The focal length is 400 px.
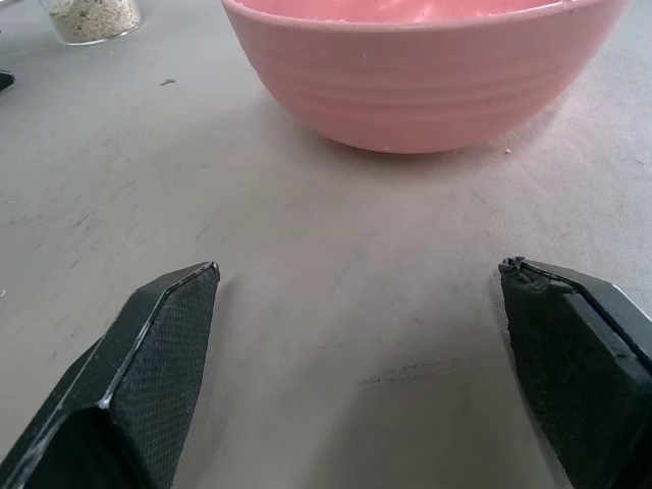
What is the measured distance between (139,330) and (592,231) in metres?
0.119

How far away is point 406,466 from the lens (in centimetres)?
8.0

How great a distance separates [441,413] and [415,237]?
2.05 inches

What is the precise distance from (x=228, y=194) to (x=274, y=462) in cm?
9.5

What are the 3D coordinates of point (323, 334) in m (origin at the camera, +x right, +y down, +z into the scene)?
(0.000, 0.023, 0.102)

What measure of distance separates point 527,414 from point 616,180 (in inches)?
3.49

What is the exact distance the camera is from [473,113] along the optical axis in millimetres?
117

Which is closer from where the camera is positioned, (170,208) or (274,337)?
(274,337)

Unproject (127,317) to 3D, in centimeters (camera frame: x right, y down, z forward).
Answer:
(-3.3, 1.3, 6.8)

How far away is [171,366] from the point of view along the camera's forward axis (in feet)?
0.236

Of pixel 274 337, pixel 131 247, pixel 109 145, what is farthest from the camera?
pixel 109 145

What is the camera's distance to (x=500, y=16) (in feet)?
0.299

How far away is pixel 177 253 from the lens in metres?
0.129

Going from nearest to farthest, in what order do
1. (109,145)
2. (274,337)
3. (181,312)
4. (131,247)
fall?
(181,312) → (274,337) → (131,247) → (109,145)

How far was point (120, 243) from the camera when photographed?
0.135 meters

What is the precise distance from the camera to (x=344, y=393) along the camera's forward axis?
0.091 metres

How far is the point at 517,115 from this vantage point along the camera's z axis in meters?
0.124

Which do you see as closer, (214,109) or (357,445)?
(357,445)

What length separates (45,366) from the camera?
104 mm

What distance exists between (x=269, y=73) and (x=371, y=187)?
5.1 centimetres

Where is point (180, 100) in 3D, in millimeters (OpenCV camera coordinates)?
(-73, -75, 210)

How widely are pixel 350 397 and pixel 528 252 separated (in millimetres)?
64
